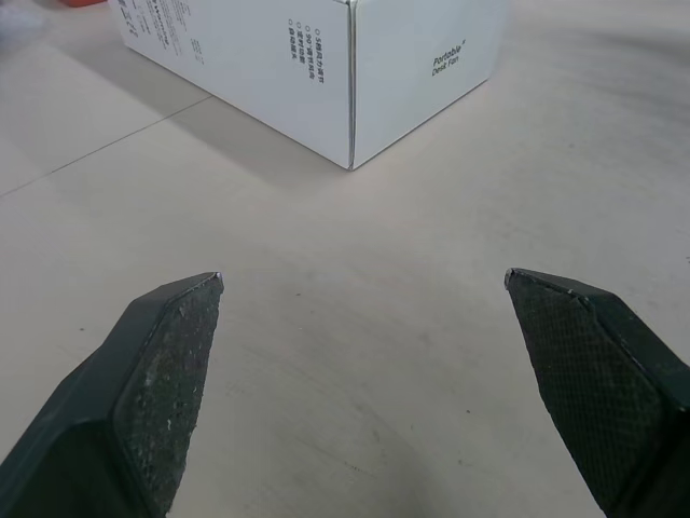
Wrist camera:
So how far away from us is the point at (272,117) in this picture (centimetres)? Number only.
25.1

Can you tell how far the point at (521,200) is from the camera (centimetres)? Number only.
21.9

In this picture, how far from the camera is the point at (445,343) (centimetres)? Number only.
16.2

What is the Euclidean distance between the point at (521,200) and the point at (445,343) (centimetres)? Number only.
10.0

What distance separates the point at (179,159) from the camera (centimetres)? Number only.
25.2

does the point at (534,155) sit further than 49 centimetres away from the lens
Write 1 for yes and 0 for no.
0

